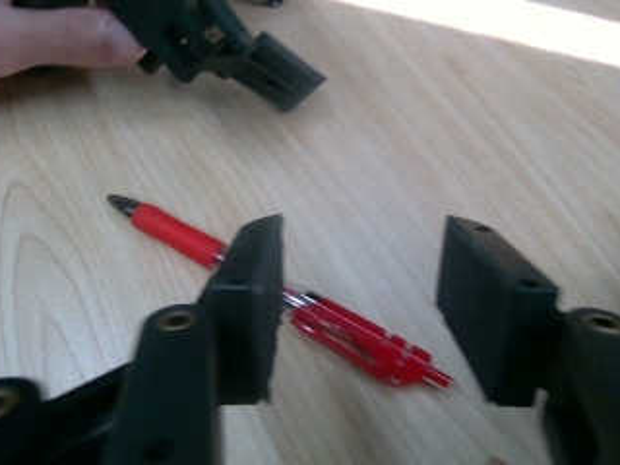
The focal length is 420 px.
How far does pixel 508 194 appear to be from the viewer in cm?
18.9

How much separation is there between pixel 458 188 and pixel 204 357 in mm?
157

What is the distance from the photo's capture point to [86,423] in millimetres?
63

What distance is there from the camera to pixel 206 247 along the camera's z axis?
0.525 feet

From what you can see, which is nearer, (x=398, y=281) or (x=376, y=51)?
(x=398, y=281)

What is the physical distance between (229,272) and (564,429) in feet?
0.197

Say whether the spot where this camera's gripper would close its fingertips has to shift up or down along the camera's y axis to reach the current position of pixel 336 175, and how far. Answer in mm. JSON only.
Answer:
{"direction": "up", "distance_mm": 32}

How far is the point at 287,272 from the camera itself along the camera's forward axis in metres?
0.166

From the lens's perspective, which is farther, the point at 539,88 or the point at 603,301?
the point at 539,88

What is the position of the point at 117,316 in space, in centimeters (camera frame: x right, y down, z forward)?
(-7.1, 3.1, 15.6)

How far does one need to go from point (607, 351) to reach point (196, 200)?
0.155 meters

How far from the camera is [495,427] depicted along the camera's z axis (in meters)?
0.141

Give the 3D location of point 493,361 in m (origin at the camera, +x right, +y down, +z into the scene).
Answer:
(0.034, 0.024, 0.077)

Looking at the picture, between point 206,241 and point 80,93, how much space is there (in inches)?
4.51

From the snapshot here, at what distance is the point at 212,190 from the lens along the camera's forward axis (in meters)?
0.184

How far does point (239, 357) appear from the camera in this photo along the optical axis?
0.075 m

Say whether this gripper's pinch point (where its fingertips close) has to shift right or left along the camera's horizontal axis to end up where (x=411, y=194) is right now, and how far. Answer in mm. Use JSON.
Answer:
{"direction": "right", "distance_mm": 34}

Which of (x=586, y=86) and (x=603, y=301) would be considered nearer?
(x=603, y=301)

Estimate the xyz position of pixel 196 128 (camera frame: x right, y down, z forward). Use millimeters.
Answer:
(-54, -49, 201)

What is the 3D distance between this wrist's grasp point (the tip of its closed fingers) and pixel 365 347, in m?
0.047

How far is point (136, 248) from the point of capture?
0.169m

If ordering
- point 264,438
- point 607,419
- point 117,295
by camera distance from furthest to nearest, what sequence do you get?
point 117,295
point 264,438
point 607,419

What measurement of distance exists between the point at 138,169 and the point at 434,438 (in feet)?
0.526

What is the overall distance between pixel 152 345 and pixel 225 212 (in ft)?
0.392

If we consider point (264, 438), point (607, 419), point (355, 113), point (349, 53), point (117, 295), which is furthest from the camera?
point (349, 53)

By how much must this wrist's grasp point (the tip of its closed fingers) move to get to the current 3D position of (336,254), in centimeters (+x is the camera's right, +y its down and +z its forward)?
(-0.1, 0.3, 5.9)

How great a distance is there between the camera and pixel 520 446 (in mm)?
138
